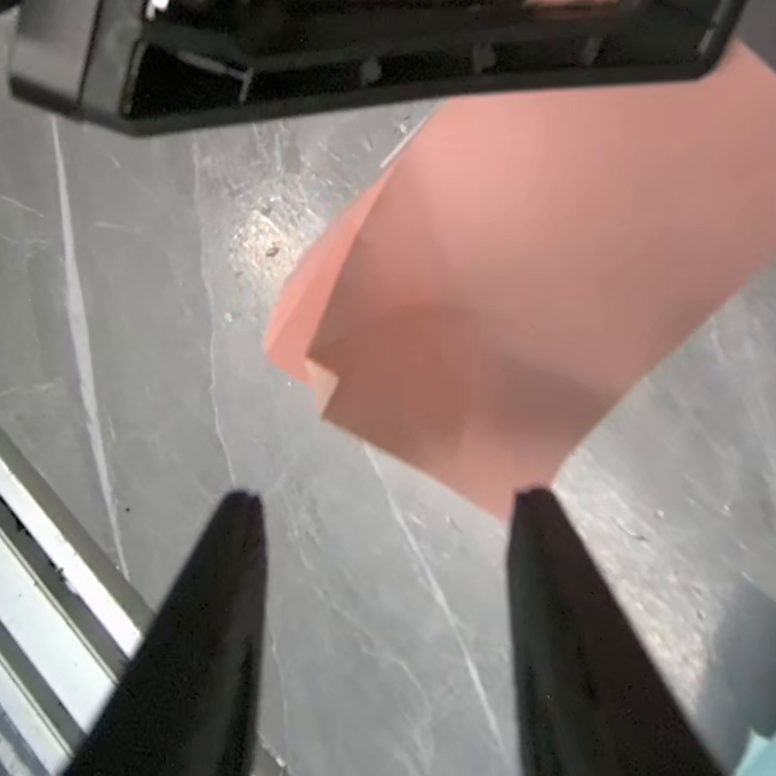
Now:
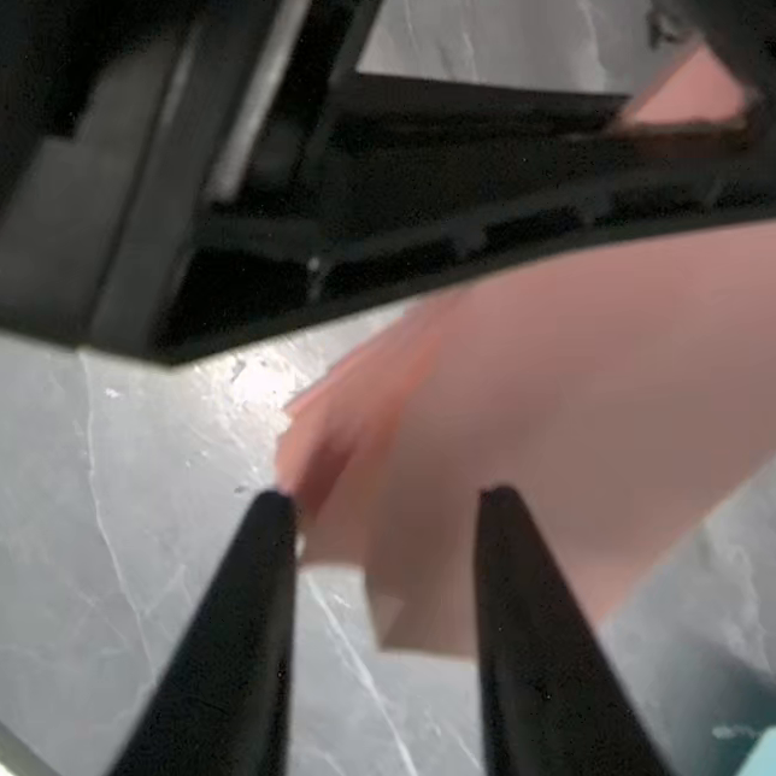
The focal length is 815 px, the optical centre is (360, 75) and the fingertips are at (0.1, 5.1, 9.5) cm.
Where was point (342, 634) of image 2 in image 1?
[419, 552]
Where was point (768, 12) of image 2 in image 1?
out of view
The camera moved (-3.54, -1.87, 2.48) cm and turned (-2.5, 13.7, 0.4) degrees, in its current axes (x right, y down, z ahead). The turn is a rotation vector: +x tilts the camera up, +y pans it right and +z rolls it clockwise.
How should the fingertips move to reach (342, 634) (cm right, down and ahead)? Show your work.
In image 1: (419, 552)
Lens distortion: small
Corrected for the turn = (419, 552) rotated by (2.5, -13.7, -0.4) degrees = (227, 510)
Parallax in y = 510 − 634 = -124 px
Pixels from centre = 510 − 75 = 435 px
Depth = (focal length × move down − pixels from centre × move ahead) / parallax = (815 × (-1.87) − 435 × 2.48) / (-124) = (-1524.05 − 1078.8) / (-124) = -2602.85 / (-124) = 21.0 cm
Right of the camera ≈ -0.5 cm
Down from the camera ≈ 13.5 cm
From the fingertips = (right, down, depth) − fingertips = (-0.5, 13.5, 21.0) − (0.1, 5.1, 9.5) = (-0.6, 8.4, 11.5) cm
Is that point where the fingertips would close? no
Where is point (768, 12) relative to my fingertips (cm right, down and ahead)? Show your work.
In image 1: out of view, so can't triangulate
Depth ≈ 8.4 cm
Right of the camera = (x − centre x) × depth / focal length = (768 − 360) × 8.4 / 815 = 4.2 cm
Down from the camera = (y − centre y) × depth / focal length = (12 − 75) × 8.4 / 815 = -0.6 cm
From the fingertips = (right, down, depth) − fingertips = (4.2, -0.6, 8.4) − (0.1, 5.1, 9.5) = (4.1, -5.7, -1.1) cm
Is that point where the fingertips would close? no
